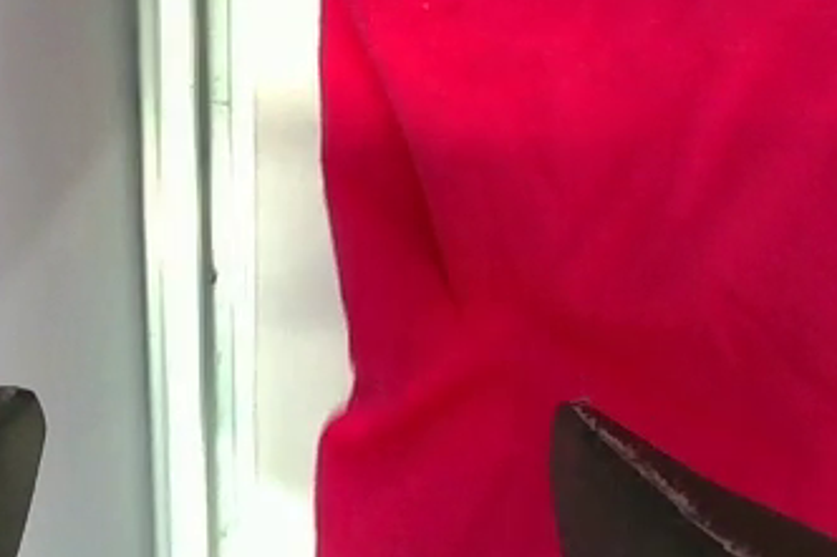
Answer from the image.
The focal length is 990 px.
Would the red shirt at (732,74) have to move rightward in the picture to reach its centre?
=> no
Suppose the photo fades out column by column, beginning on the left. Is the metal rail at (182,200) gone before the middle of the picture?
=> yes
Which vertical line of a 3x3 composition grid lies closer to the metal rail at (182,200): left or right?
=> left
If the two vertical halves of the frame changed places, would the part of the red shirt at (732,74) be found to the left of the centre line?
=> yes
